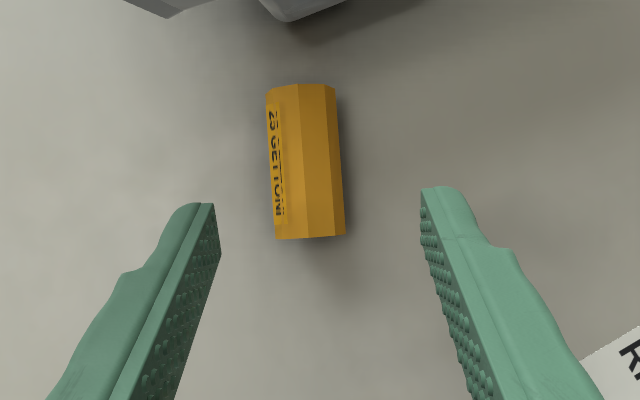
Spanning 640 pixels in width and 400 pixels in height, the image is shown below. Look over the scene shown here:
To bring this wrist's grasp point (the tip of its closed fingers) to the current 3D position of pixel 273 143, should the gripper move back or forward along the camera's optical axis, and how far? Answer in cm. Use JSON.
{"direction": "forward", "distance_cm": 5.3}

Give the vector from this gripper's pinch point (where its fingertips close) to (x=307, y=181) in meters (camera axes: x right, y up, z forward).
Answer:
(-0.004, 0.013, 0.047)

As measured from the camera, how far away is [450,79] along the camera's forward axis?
24.1 centimetres

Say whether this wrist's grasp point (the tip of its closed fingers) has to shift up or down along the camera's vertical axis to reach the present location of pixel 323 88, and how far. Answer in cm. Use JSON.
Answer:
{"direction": "up", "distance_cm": 4.7}

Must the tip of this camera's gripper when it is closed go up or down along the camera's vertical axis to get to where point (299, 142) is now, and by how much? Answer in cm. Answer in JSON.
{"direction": "up", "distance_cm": 2.7}

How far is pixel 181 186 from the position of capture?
243 mm

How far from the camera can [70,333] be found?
24.3 cm

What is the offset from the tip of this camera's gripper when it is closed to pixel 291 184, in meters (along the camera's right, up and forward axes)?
(-0.010, 0.012, 0.049)

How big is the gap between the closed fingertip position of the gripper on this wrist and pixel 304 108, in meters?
0.062

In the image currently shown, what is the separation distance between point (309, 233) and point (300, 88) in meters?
0.053

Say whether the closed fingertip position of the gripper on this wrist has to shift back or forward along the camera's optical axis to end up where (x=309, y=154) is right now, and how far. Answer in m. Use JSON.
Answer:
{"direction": "forward", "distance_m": 0.048}

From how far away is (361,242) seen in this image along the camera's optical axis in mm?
240

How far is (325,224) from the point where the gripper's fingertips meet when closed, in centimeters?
4.9

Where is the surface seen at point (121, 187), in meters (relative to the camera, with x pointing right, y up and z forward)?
(-0.082, 0.005, 0.244)

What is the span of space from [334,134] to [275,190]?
0.101 ft

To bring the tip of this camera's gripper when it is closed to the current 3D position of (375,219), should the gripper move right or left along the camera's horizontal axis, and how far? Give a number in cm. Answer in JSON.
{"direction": "right", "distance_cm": 2.3}

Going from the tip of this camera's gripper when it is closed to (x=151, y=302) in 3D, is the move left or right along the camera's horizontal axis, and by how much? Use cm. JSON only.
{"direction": "left", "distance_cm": 3.3}

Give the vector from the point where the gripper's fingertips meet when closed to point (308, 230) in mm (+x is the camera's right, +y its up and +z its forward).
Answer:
(-4, -5, 46)

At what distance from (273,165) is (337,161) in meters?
0.024

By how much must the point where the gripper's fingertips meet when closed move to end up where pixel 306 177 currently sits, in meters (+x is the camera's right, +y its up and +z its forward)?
(-0.005, 0.014, 0.047)
